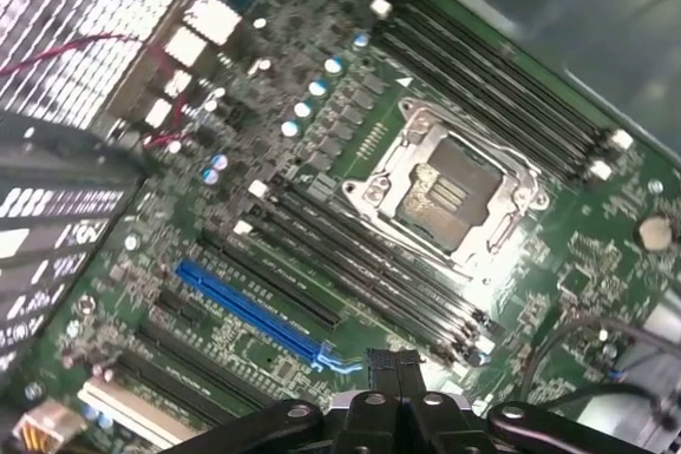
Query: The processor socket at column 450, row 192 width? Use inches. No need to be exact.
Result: The processor socket at column 450, row 192 is approximately 3in in width.
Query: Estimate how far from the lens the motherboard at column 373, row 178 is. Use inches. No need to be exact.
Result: From where the picture was taken, the motherboard at column 373, row 178 is about 10in away.
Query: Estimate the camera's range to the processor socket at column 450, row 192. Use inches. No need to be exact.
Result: The camera sees the processor socket at column 450, row 192 at a depth of 10in.
